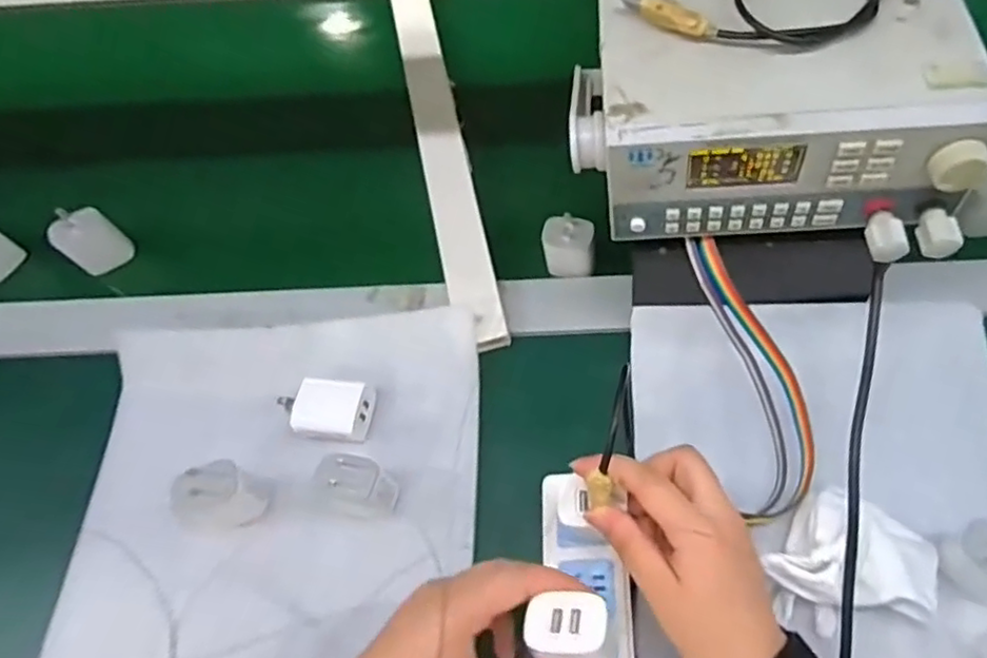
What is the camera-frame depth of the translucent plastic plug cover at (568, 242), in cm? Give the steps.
Edge pixels: (568, 213), (568, 279)
True size across the line of sight ≈ 5.3 cm
Size in pixels = 279 − 213 = 66 px
Focal length ≈ 680 px
Depth = focal length × true size / size in pixels = 680 × 5.3 / 66 = 54.6 cm
